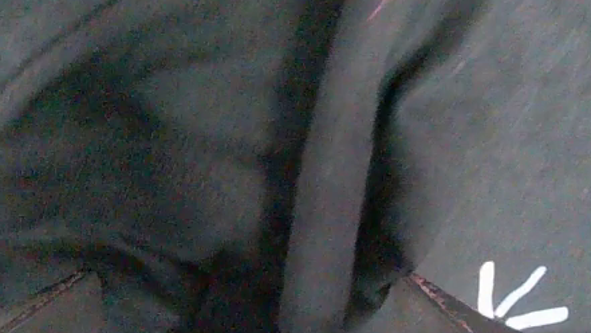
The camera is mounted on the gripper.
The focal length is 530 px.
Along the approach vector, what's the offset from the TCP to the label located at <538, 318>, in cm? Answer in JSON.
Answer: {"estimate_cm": 0.6}
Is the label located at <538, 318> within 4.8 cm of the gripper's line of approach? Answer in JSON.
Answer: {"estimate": false}
